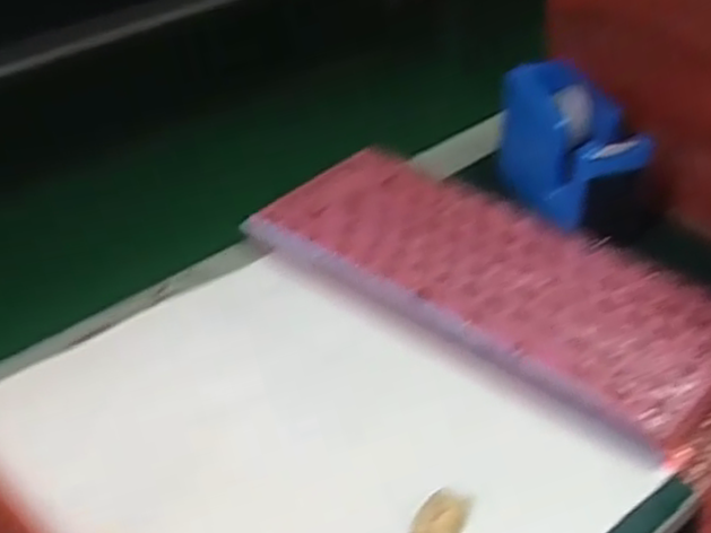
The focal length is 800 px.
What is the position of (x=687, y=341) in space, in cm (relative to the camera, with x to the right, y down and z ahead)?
(18.7, 4.3, 43.5)

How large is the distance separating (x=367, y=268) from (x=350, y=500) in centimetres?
15.3

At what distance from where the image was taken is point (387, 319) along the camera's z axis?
1.577 feet

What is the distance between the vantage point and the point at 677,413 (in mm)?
389

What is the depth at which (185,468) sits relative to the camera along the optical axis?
41.7 centimetres

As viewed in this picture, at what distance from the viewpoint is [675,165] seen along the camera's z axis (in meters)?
0.537

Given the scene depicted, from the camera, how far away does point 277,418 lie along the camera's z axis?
17.62 inches

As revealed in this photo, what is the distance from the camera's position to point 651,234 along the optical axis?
566 millimetres

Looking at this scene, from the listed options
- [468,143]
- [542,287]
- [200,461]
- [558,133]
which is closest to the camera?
[200,461]

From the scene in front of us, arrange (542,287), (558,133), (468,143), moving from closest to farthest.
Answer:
(542,287), (558,133), (468,143)

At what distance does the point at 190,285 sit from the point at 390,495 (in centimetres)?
20.2

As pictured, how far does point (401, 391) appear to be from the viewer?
453mm

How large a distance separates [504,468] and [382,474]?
0.067m

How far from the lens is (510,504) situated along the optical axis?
40.8 cm

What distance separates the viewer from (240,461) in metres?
0.425

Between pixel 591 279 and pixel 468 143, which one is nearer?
pixel 591 279

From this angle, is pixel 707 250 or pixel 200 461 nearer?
pixel 200 461

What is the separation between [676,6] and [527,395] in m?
0.243

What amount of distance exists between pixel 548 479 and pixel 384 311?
0.466 ft

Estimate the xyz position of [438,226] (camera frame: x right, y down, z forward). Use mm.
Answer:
(56, -24, 536)

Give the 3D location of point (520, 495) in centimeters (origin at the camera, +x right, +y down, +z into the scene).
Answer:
(8.9, 12.3, 40.9)

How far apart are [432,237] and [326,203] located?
0.266 ft
